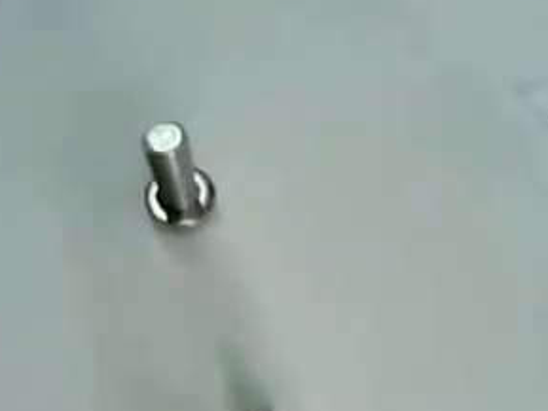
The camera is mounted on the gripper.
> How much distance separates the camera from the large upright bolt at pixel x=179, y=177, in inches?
It's 6.9 inches away.
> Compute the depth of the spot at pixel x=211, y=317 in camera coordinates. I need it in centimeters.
It's 19.3 centimeters away.
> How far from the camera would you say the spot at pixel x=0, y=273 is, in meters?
Roughly 0.194 meters.
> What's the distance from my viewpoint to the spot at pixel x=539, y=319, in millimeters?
It's 206 millimeters away.
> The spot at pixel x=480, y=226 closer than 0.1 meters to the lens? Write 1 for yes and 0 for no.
0
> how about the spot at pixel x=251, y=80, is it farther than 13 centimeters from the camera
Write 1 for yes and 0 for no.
1
